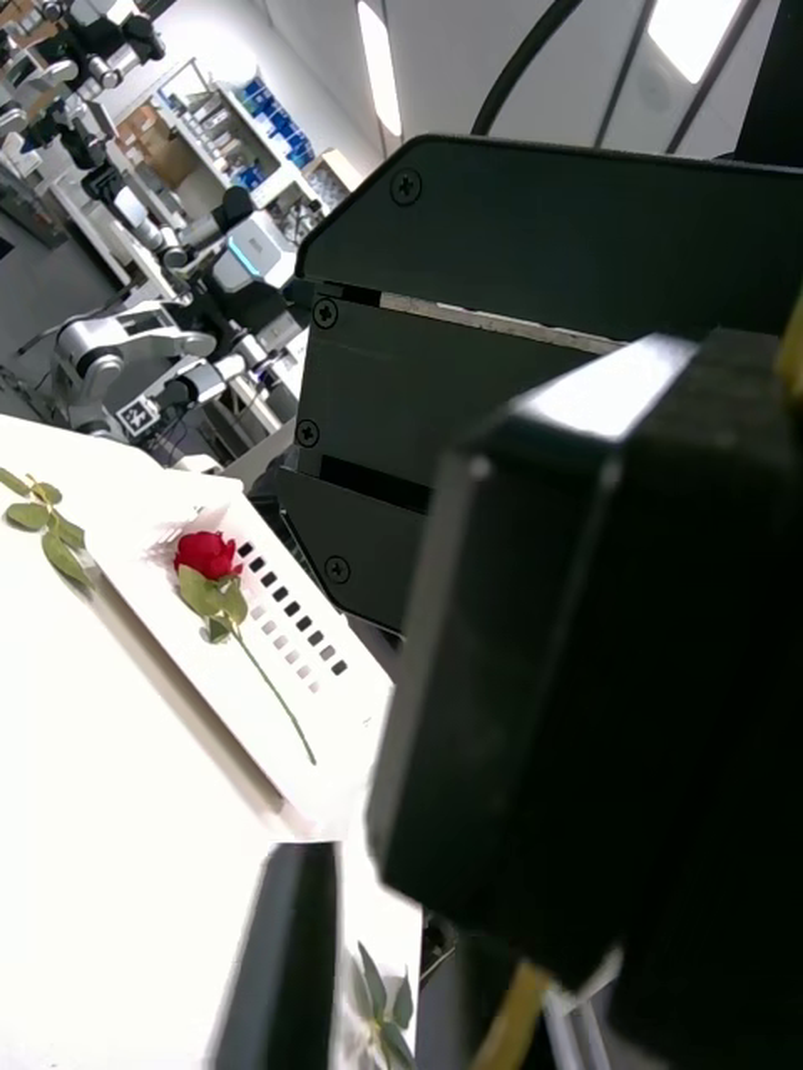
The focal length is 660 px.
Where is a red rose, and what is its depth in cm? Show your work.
Location: (209, 555)
Opposite edges: (176, 555), (233, 555)
Apparent span = 233 − 176 = 57 px
True span ≈ 6.6 cm
Distance from the camera = focal length × true span ÷ apparent span = 660 × 6.6 ÷ 57 = 76.4 cm
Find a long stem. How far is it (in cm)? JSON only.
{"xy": [238, 632], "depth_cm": 80.0}
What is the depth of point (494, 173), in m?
0.080
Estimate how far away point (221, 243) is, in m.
2.138
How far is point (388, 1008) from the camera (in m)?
0.550
